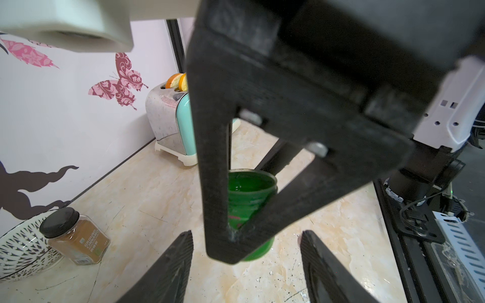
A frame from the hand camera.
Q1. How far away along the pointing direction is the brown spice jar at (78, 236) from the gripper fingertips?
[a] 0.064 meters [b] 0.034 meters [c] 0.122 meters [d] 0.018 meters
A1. [c]

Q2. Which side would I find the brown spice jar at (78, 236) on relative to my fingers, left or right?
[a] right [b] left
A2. [b]

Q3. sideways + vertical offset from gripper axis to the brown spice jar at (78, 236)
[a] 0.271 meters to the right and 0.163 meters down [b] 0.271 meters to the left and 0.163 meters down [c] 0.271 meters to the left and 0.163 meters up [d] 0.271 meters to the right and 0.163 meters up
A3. [b]

